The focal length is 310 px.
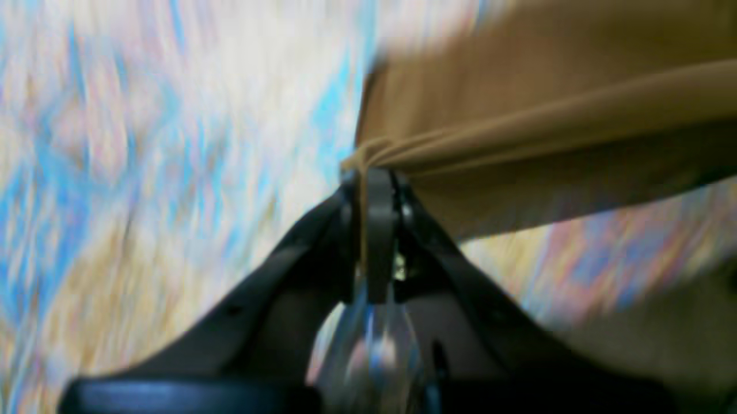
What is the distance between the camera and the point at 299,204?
0.691 ft

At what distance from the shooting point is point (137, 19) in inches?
9.47

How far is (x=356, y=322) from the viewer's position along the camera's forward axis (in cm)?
19.4

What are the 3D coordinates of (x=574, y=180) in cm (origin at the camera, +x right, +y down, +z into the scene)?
(12.8, -1.9, 19.9)

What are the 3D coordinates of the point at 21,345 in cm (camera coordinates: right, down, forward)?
(-22.2, 8.5, 19.1)

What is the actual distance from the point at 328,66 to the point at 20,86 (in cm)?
23.7

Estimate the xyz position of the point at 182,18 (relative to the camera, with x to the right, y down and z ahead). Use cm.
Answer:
(-14.9, -14.9, 24.0)

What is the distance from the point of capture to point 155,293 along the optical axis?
19.8 centimetres

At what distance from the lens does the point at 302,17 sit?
0.239 metres

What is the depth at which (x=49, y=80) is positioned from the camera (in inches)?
9.16

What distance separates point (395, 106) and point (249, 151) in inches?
4.21

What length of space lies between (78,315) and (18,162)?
12.5 centimetres

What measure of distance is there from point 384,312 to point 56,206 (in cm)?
23.6

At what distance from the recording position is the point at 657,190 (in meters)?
0.203

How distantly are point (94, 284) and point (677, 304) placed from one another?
0.367 meters

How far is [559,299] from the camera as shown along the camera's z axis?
197mm

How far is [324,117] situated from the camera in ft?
0.737

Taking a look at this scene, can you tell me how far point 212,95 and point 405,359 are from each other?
0.743 ft
